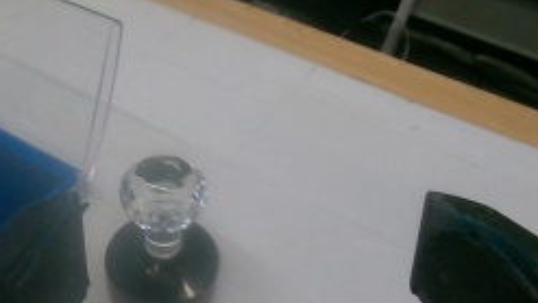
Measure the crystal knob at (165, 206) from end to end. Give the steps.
True size ≈ 3.1 cm
Edges: (122, 183), (193, 221)
Apparent size = √((193 − 122)² + (221 − 183)²) = 81 px
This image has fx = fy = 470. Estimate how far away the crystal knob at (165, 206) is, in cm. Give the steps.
Depth = focal length × true size / apparent size = 470 × 3.1 / 81 = 18.0 cm
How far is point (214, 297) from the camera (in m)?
0.231
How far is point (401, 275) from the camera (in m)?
0.252
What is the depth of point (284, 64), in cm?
38.4
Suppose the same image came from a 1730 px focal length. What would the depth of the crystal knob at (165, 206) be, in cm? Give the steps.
Depth = focal length × true size / apparent size = 1730 × 3.1 / 81 = 66.2 cm
